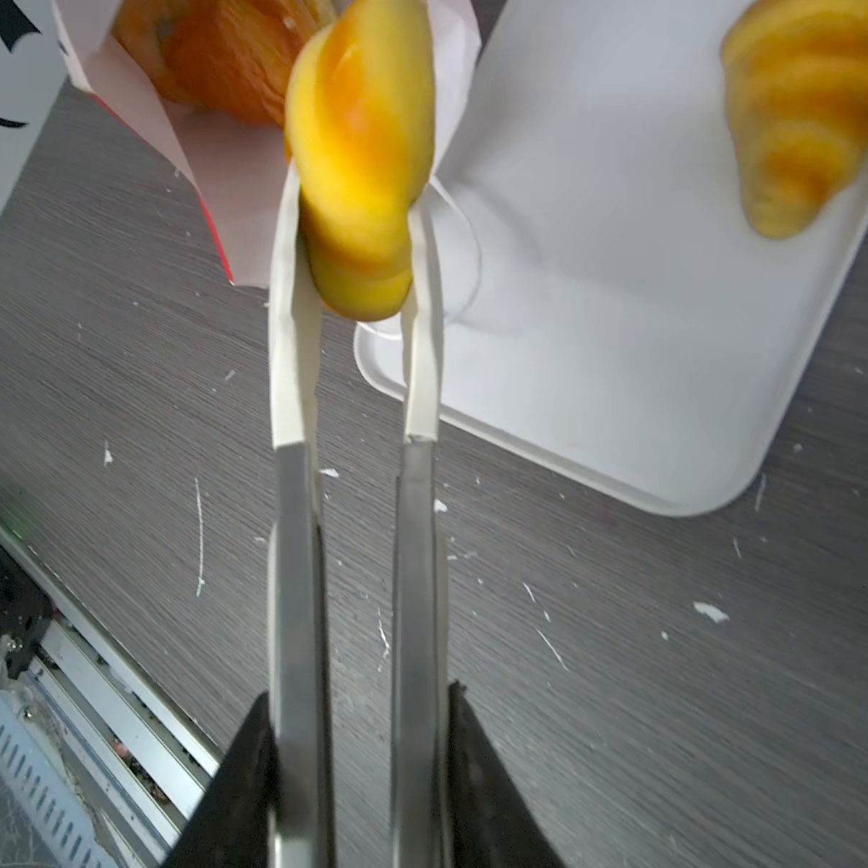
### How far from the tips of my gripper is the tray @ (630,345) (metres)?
0.239

